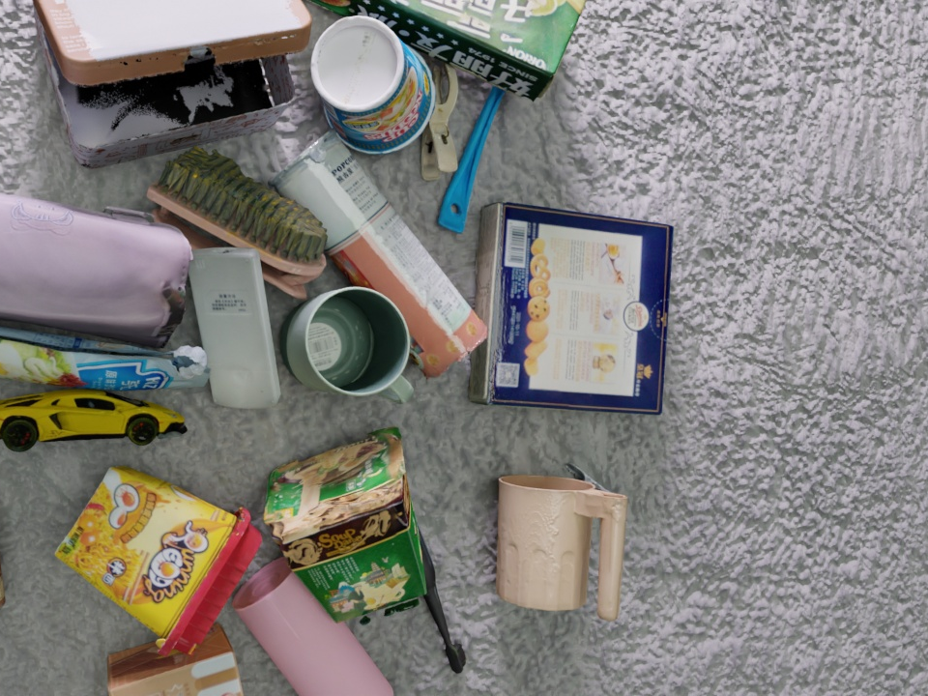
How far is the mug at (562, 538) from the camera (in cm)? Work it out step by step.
Edge pixels: (559, 477), (559, 611)
Physical size across the view ≈ 11.6 cm
Size in the image = 611 - 477 = 134 px
Focal length ≈ 890 px
Distance from the camera = focal length * physical size / size in the image = 890 * 11.6 / 134 = 77.0 cm
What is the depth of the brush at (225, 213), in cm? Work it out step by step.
Edge pixels: (162, 170), (320, 275)
Physical size across the view ≈ 15.0 cm
Size in the image = sqrt((320 - 162)^2 + (275 - 170)^2) = 190 px
Distance from the camera = focal length * physical size / size in the image = 890 * 15.0 / 190 = 70.3 cm
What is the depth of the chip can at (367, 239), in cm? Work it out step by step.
Edge pixels: (301, 154), (461, 359)
Physical size across the view ≈ 21.8 cm
Size in the image = sqrt((461 - 301)^2 + (359 - 154)^2) = 260 px
Distance from the camera = focal length * physical size / size in the image = 890 * 21.8 / 260 = 74.6 cm
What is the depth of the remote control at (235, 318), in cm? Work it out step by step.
Edge pixels: (221, 248), (247, 408)
Physical size across the view ≈ 12.8 cm
Size in the image = sqrt((247 - 221)^2 + (408 - 248)^2) = 162 px
Distance from the camera = focal length * physical size / size in the image = 890 * 12.8 / 162 = 70.3 cm
